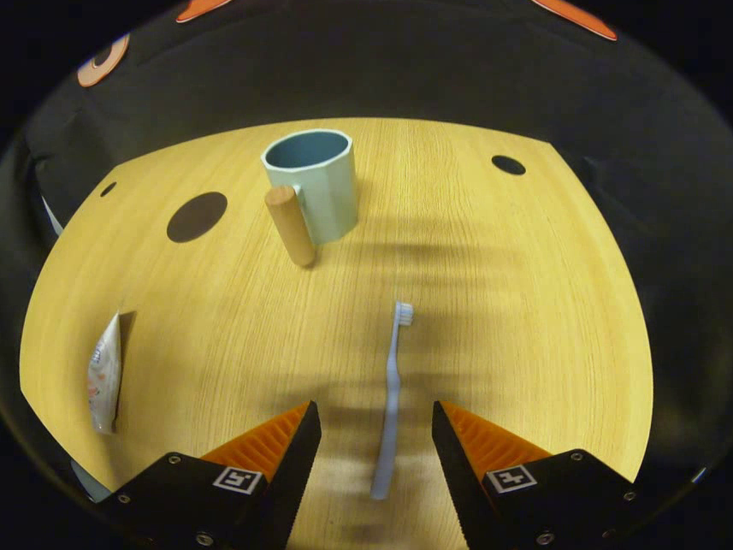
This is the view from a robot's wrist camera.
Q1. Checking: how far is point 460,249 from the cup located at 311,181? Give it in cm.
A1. 15.6

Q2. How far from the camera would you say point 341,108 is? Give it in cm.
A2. 39.4

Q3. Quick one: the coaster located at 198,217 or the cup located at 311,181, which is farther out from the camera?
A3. coaster

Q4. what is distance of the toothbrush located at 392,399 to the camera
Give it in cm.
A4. 18.3

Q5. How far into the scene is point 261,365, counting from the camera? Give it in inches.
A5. 8.0

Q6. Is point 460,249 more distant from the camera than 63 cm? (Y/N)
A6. N

